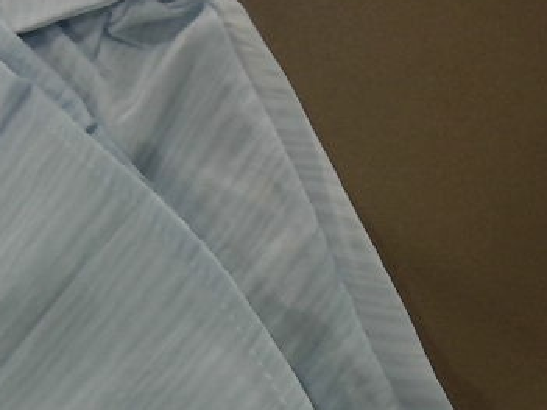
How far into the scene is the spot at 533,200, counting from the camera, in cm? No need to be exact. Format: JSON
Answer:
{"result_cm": 19}
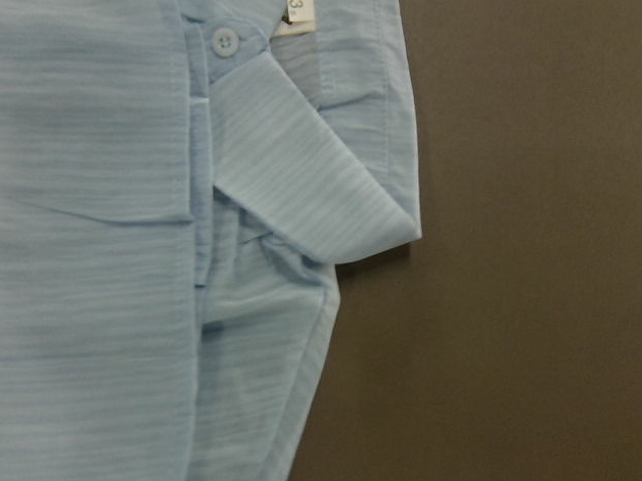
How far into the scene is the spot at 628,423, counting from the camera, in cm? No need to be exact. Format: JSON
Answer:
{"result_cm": 20}
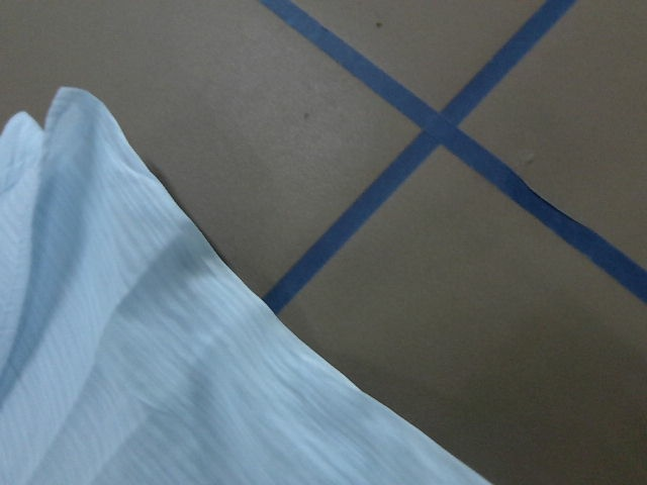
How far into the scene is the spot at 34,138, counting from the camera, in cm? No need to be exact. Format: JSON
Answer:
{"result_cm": 23}
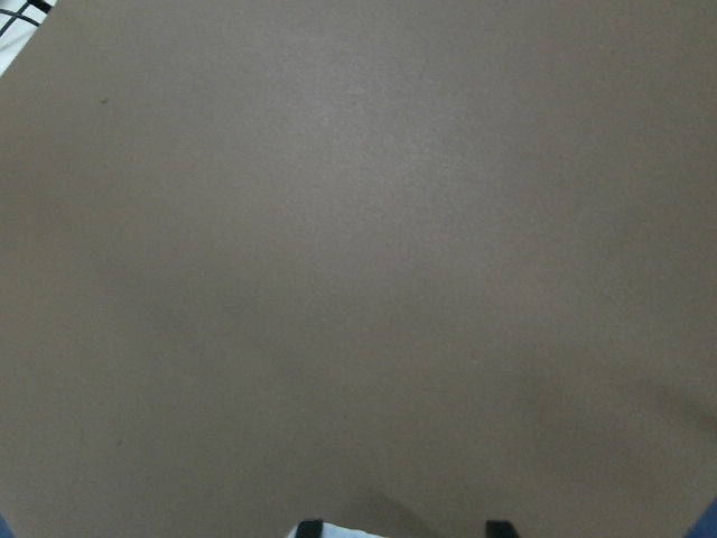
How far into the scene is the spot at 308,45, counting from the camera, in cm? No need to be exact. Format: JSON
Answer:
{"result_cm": 25}
